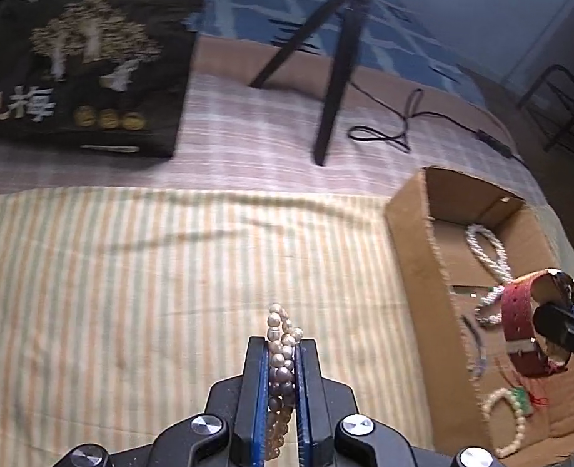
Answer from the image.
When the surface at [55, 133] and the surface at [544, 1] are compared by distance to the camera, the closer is the surface at [55, 133].
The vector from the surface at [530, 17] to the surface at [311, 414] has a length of 2.281 meters.
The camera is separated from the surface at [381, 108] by 0.481 meters.
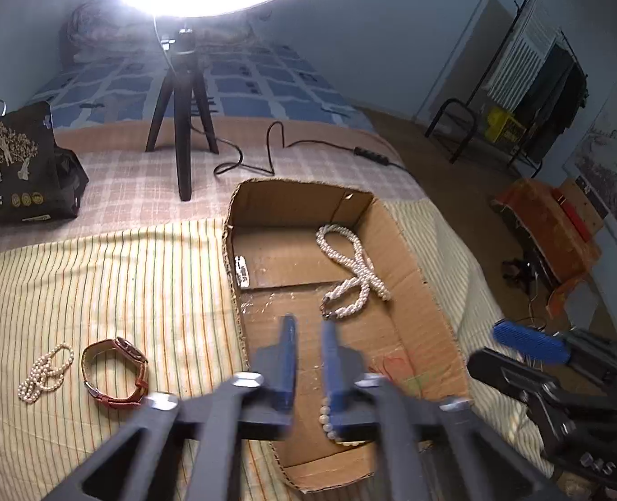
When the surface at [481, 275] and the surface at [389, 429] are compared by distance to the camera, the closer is the surface at [389, 429].
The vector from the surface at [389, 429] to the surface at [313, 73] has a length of 1.120 meters.
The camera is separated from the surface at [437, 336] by 0.233 meters.
